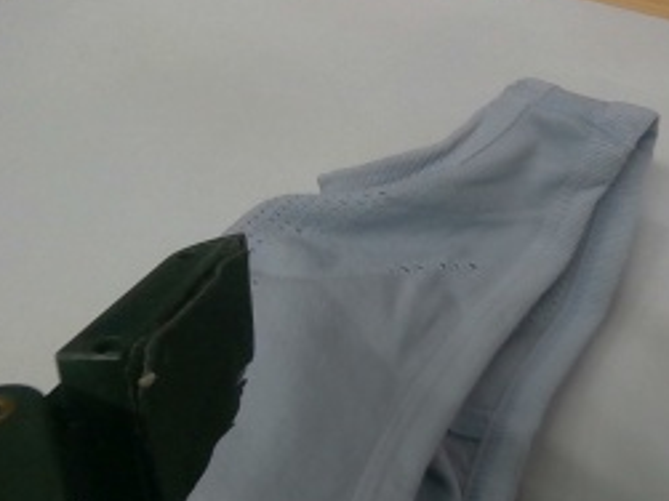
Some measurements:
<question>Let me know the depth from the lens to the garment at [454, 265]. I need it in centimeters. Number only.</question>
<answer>19</answer>
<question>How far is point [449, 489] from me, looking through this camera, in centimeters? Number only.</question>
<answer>14</answer>
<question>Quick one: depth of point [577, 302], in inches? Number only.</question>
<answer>7</answer>
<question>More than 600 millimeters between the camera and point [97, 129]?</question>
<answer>no</answer>
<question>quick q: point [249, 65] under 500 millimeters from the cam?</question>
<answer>yes</answer>
